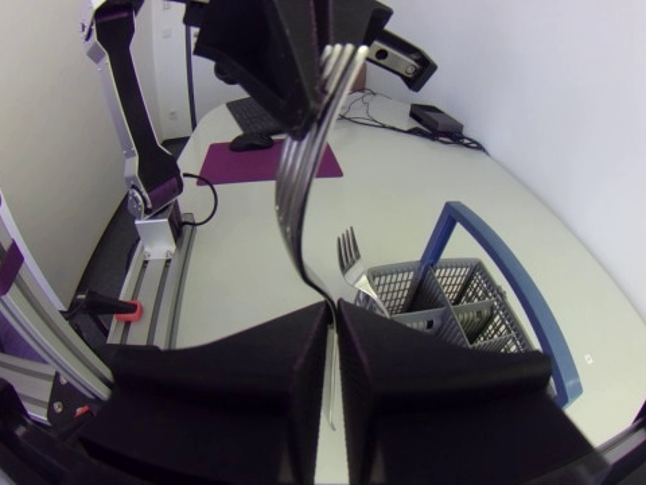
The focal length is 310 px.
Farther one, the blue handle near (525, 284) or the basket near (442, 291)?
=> the basket
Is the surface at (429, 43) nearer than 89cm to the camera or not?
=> no
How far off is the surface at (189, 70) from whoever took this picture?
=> approx. 216.3cm
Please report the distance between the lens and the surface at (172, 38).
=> approx. 195.8cm
